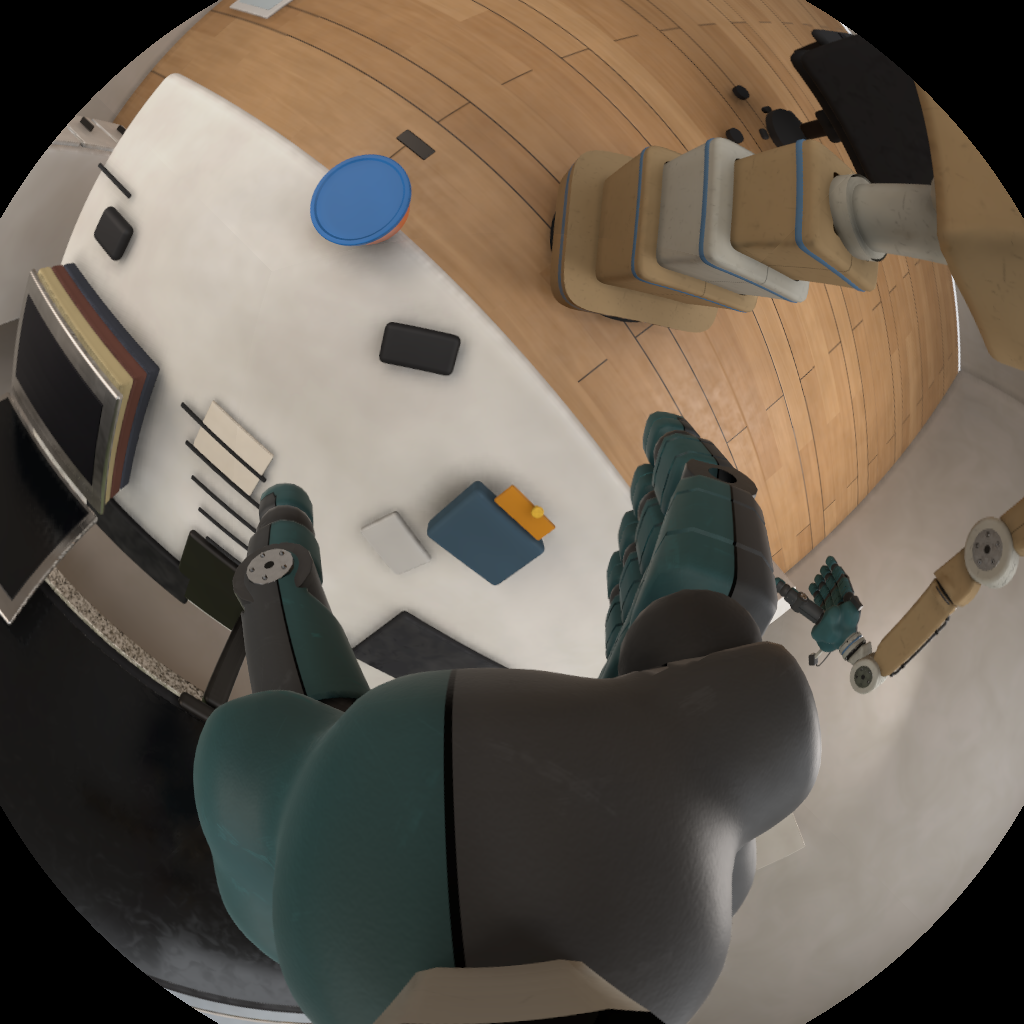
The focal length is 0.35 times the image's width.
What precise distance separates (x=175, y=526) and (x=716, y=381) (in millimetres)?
1687

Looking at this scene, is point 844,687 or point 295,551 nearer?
point 295,551

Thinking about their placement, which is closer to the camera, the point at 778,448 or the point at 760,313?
the point at 760,313

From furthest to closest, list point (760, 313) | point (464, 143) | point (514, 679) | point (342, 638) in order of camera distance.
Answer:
point (760, 313) → point (464, 143) → point (342, 638) → point (514, 679)

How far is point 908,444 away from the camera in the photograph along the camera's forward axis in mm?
1448

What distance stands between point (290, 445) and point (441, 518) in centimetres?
23.7

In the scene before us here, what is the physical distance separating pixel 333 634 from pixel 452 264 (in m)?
1.13

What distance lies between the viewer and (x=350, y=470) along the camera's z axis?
0.45 m

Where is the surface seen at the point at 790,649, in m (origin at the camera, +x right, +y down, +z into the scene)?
(1.704, 0.841, 1.593)

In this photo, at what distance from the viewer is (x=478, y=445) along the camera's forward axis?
45.2 centimetres

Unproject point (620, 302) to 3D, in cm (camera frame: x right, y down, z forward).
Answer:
(29.8, -57.5, 82.8)

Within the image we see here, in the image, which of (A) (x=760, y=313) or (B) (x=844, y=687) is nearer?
(A) (x=760, y=313)

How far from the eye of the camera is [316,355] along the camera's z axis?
0.36m

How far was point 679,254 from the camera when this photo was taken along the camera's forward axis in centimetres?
46.8

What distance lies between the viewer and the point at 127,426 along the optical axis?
0.982 ft

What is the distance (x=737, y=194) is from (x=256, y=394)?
2.541 ft

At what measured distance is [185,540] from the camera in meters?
0.47

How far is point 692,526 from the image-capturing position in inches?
2.63

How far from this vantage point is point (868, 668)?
36.3cm

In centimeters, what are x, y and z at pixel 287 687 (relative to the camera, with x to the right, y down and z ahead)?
(-5.4, 4.2, 6.6)

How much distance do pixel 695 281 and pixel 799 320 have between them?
1028 millimetres

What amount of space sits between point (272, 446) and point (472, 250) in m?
0.86

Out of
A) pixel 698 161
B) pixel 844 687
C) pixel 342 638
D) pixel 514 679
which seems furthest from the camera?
pixel 844 687
